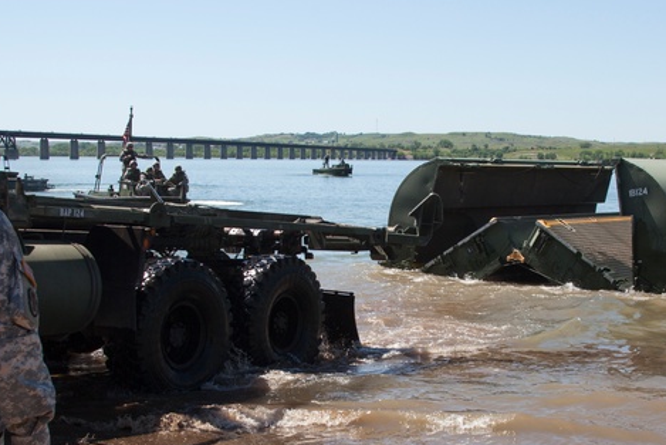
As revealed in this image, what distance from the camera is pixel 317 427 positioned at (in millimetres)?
8473

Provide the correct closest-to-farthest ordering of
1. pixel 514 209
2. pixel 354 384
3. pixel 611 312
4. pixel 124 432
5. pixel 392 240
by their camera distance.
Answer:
pixel 124 432 < pixel 354 384 < pixel 392 240 < pixel 611 312 < pixel 514 209

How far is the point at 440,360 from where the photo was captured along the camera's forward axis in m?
11.9

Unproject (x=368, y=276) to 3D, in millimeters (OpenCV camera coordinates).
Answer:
(613, 942, 21005)

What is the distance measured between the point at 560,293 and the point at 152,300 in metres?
9.60

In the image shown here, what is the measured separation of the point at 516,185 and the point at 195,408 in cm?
1305

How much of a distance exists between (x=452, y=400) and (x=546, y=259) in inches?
349

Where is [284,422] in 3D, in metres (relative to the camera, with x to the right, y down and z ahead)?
(-0.34, 1.43, 8.55)

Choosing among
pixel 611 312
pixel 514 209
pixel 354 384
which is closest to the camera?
pixel 354 384

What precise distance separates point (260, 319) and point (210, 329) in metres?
0.71

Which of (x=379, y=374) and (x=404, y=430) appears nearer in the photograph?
(x=404, y=430)

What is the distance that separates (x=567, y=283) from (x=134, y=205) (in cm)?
985

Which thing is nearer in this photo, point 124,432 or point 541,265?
point 124,432

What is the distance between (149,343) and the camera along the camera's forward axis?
925 cm

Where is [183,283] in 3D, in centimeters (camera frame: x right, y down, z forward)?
(-119, 49, 962)

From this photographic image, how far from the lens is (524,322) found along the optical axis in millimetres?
15242

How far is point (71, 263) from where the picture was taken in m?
8.49

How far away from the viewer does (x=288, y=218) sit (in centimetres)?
1149

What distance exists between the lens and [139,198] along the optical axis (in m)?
10.1

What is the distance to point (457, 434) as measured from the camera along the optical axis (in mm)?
8373

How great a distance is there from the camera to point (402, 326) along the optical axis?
590 inches

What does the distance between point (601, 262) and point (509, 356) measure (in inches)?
240

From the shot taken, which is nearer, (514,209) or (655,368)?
(655,368)
